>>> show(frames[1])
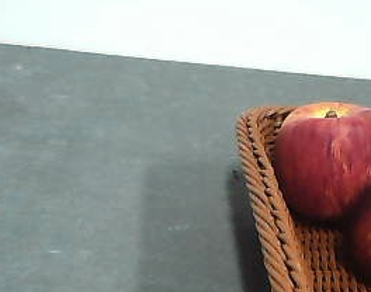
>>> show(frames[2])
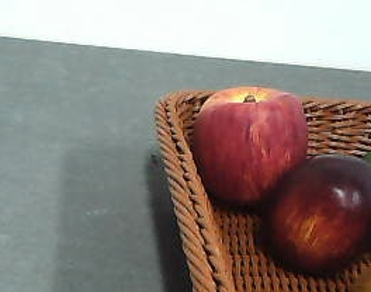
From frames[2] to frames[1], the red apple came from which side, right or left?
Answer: left
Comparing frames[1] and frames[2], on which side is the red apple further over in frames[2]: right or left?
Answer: left
